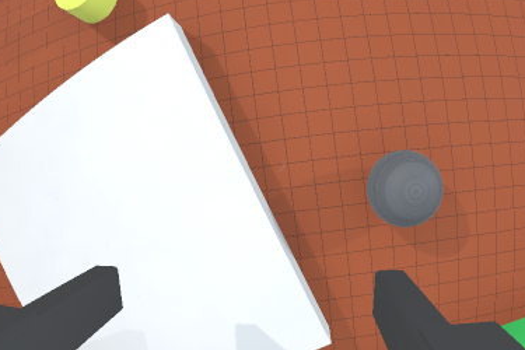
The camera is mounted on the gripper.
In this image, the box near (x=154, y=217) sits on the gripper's left.
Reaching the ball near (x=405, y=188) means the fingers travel 7.6 centimetres right, 4.0 centimetres up and 4.2 centimetres forward.
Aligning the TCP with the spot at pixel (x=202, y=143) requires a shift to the left.
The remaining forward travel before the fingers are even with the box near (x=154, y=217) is 5.8 centimetres.
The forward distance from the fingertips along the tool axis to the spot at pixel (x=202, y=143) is 5.8 centimetres.
